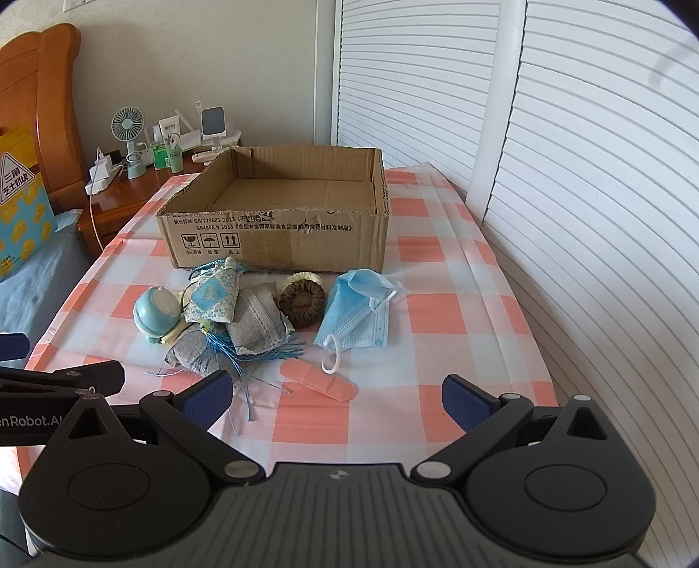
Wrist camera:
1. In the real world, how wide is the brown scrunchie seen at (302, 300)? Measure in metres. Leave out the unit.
0.043
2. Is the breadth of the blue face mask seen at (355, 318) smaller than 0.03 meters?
nope
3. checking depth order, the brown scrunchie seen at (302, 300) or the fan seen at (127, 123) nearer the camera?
brown scrunchie
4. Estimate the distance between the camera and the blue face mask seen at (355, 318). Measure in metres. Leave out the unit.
0.293
